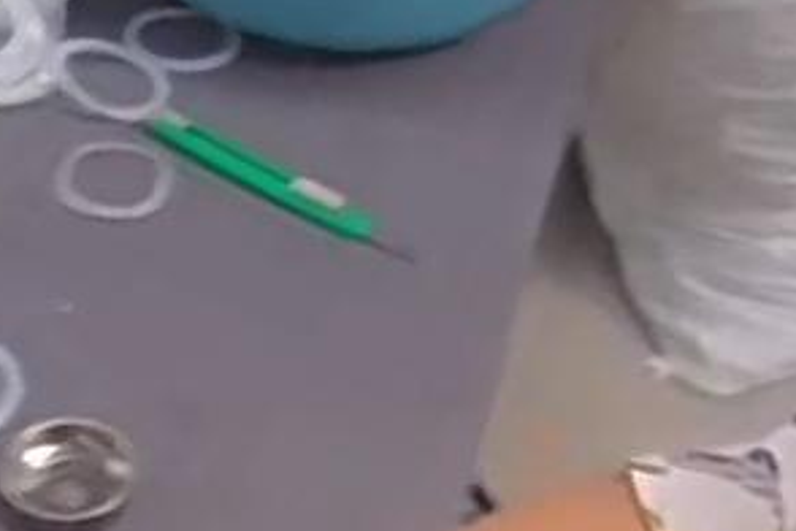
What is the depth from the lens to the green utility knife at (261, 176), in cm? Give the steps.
Edges: (144, 121), (412, 256)
Actual size parallel to the image plane ~ 13.6 cm
Apparent size = sqrt((412 - 144)**2 + (256 - 121)**2) = 300 px
Focal length ~ 1520 px
Depth = focal length * actual size / apparent size = 1520 * 13.6 / 300 = 68.9 cm
